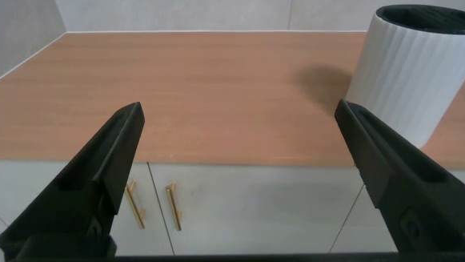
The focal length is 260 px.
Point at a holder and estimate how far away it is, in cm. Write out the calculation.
Pixel: (414, 62)
Edges: (368, 31), (458, 88)
Size in pixels = √((458 − 368)² + (88 − 31)²) = 107 px
True size ≈ 14.5 cm
Distance = focal length × true size / size in pixels = 260 × 14.5 / 107 = 35.2 cm
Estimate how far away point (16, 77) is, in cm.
63.9
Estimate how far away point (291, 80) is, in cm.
60.8
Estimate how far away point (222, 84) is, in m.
0.597
